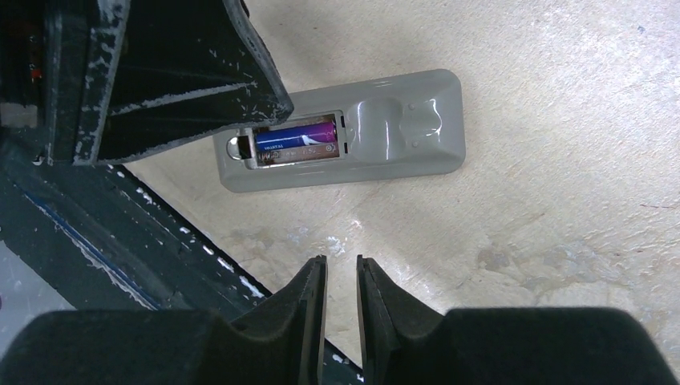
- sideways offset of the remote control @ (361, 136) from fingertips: right: 0.4 inches
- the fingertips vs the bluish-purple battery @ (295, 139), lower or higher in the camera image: lower
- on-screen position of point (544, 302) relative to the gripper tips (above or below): below
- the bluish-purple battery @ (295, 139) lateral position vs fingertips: left: 0.9 inches
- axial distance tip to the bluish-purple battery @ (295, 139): 2.3 inches
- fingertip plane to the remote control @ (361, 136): 2.1 inches
